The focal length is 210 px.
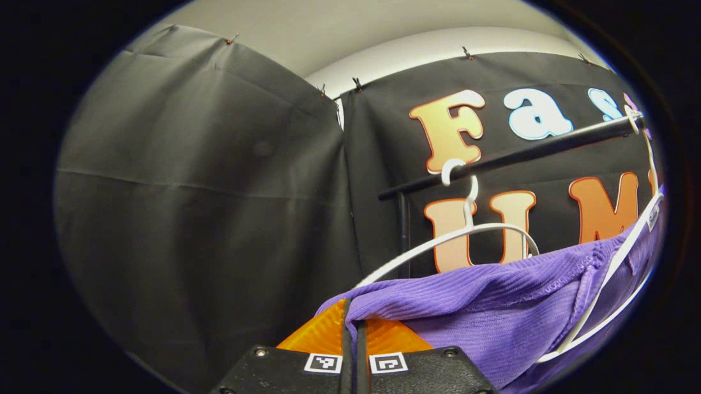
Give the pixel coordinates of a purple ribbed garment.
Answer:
(491, 304)

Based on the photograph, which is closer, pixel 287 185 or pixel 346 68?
pixel 287 185

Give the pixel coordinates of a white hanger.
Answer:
(594, 298)

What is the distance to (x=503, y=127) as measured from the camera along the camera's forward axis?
1.617 ft

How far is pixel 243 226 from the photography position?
43.1 cm

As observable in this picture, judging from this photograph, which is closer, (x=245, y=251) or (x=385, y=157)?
(x=245, y=251)

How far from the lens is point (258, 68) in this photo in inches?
22.23

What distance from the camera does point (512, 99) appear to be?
46.6 cm

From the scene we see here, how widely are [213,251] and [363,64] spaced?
196.0cm

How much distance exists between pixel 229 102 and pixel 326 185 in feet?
1.566

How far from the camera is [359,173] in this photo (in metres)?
0.838

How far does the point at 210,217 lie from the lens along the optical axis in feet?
1.191

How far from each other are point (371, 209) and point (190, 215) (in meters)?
0.604

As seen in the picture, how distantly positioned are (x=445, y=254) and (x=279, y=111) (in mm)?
750

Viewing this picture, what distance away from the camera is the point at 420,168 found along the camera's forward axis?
0.668 metres

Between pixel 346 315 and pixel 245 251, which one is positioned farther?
pixel 245 251

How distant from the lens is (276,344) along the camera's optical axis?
0.363 m

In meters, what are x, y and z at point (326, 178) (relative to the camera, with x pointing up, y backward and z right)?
(0.078, -0.765, -0.091)

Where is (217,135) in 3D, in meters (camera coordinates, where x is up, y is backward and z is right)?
(0.179, -0.413, -0.335)

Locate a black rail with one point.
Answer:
(523, 153)
